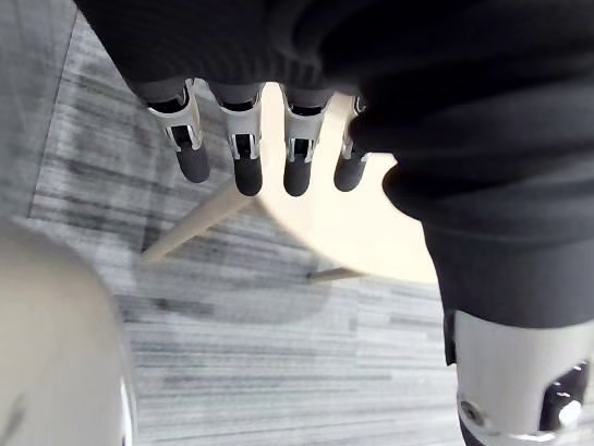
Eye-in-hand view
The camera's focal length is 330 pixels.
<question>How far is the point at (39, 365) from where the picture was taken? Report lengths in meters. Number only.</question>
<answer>0.100</answer>
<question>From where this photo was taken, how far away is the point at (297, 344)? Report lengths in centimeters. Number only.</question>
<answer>68.4</answer>
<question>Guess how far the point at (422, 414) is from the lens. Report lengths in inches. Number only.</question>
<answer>32.0</answer>
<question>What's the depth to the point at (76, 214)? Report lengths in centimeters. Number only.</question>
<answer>54.5</answer>
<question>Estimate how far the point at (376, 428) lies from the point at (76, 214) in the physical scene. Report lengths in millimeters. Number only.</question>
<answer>757</answer>
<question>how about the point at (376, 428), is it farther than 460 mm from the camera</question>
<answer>yes</answer>
